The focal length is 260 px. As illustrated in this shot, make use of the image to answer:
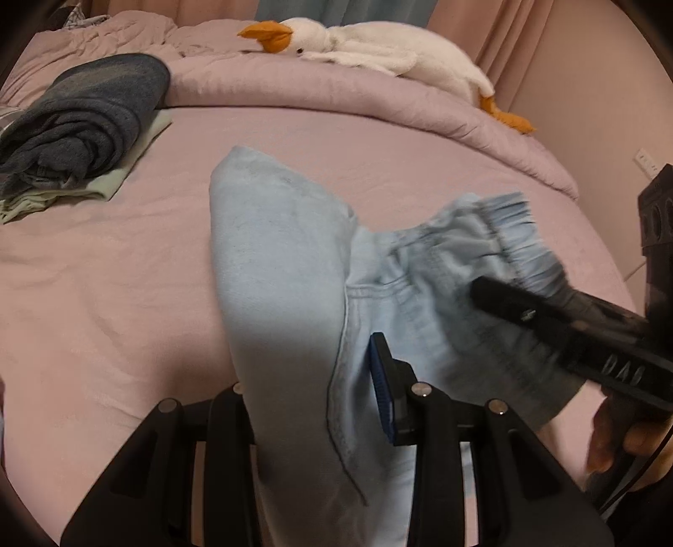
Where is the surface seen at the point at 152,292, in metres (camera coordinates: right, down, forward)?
(-0.113, 0.012, 0.128)

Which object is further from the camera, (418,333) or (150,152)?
(150,152)

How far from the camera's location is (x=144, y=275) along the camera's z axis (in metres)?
0.131

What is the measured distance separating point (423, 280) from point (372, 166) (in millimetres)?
190

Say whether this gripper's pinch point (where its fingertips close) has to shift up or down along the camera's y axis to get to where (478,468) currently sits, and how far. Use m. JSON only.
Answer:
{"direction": "down", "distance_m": 0.022}

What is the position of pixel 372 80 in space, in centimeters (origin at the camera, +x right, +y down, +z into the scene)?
(6.0, -32.8, 34.5)

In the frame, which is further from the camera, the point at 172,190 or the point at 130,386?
the point at 172,190

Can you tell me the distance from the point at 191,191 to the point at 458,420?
0.233 meters

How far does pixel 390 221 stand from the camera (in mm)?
221

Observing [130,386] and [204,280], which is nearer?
[130,386]

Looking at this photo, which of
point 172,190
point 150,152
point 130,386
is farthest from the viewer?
point 150,152

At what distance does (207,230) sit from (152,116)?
0.205 metres

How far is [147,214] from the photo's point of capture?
0.160 meters

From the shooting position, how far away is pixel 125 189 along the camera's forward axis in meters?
0.169

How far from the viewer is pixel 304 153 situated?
25.7 centimetres

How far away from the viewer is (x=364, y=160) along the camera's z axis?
278 millimetres

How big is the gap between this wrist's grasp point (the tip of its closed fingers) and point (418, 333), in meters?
0.043

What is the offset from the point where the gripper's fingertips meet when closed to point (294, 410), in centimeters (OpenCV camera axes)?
(-1.4, 1.1, -5.5)

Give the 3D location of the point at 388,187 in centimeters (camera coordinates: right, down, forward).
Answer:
(5.4, -9.0, 25.6)

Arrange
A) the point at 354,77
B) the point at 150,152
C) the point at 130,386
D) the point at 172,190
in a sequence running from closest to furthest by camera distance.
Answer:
the point at 130,386
the point at 172,190
the point at 150,152
the point at 354,77

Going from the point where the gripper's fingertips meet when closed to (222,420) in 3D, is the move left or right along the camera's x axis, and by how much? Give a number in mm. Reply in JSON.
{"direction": "left", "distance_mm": 32}

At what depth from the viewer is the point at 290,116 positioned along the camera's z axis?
0.311m

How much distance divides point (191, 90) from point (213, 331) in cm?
35.2

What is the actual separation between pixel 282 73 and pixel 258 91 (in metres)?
0.049

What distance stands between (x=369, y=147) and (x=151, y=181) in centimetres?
25.9

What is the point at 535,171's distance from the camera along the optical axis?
488 millimetres

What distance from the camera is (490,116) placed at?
48.4 centimetres
